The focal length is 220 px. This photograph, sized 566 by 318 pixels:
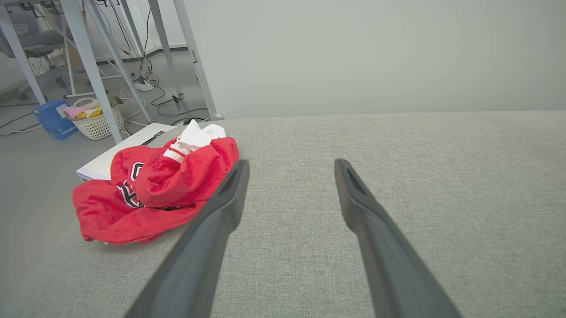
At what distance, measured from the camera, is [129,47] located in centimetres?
222.5

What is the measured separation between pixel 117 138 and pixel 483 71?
1.382m

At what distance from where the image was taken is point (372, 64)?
1.902ft

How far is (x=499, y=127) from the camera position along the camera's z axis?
36.5 cm

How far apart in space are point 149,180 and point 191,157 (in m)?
0.063

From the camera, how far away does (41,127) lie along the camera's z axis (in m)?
1.378

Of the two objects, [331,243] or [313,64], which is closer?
[331,243]

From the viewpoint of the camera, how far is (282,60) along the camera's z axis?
60.5 centimetres

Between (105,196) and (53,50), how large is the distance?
2363mm

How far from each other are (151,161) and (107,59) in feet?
9.578

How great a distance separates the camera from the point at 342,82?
24.47 inches

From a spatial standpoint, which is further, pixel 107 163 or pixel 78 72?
pixel 78 72

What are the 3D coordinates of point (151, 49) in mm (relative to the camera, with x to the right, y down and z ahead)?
(-1601, -1266, 2586)

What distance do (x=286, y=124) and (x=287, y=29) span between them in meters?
0.289

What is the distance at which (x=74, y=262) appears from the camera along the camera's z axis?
239 mm

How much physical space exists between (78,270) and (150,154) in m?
0.157

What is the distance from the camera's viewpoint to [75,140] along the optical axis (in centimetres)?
119.6

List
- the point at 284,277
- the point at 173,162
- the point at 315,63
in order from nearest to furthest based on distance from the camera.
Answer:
1. the point at 284,277
2. the point at 173,162
3. the point at 315,63

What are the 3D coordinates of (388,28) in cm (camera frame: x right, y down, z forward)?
(26.0, -30.9, 52.2)

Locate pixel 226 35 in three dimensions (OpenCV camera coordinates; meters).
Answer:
(-0.154, -0.321, 0.582)

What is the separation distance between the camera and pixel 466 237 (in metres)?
0.215

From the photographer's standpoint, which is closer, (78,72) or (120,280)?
(120,280)

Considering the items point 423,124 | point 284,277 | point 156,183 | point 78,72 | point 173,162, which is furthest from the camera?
point 78,72
